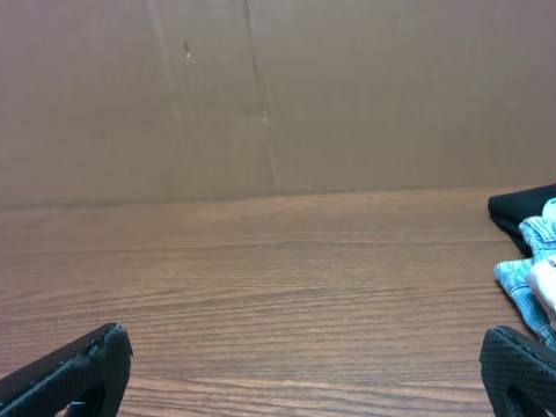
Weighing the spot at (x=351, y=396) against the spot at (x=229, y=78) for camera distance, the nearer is the spot at (x=351, y=396).
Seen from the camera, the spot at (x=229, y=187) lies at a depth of 662 mm.
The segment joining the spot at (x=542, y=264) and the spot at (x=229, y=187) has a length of 477 mm.
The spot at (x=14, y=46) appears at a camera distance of 619 mm.
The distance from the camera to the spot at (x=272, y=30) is 542 mm.
